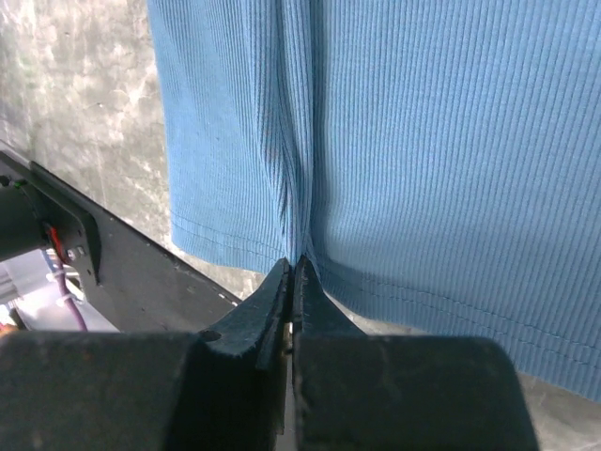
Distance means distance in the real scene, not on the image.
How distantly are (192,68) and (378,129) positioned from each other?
9.1 centimetres

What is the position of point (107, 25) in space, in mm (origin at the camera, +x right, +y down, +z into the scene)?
(-105, -103, 190)

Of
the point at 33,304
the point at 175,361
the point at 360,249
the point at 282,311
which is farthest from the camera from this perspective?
the point at 33,304

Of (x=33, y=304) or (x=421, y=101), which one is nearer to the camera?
(x=421, y=101)

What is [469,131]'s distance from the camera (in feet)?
0.335

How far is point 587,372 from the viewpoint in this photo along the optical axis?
0.102m

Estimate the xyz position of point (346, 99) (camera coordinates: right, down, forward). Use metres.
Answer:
(0.013, -0.041, 0.122)

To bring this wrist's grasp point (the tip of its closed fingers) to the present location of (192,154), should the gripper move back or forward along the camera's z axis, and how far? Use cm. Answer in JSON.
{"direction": "forward", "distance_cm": 3.0}

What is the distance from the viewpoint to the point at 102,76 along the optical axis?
8.30 inches

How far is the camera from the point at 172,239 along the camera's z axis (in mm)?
209

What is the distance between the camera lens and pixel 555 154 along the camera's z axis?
9.3 centimetres

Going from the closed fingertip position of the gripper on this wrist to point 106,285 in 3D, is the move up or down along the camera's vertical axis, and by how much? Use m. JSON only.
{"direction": "down", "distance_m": 0.035}

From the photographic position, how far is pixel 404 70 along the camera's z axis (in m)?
0.108

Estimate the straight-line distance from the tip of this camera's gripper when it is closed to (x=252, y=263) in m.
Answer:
0.034

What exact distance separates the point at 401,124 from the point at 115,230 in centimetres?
23.9

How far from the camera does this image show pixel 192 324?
24.7cm

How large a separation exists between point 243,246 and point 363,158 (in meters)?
0.078

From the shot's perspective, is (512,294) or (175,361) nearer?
(175,361)

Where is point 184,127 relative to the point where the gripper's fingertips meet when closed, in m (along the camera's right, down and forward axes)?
(-0.054, -0.065, 0.027)

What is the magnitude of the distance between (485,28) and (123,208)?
0.242 m

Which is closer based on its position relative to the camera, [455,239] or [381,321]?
[455,239]

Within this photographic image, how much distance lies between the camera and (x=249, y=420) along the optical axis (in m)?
0.059

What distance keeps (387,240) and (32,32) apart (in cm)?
27.9

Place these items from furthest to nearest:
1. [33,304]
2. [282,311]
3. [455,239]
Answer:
[33,304] → [455,239] → [282,311]

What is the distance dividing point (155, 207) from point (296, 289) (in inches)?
5.93

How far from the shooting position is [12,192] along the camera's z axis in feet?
1.053

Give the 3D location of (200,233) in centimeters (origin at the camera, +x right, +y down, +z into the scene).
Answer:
(-5.6, 0.5, 19.2)
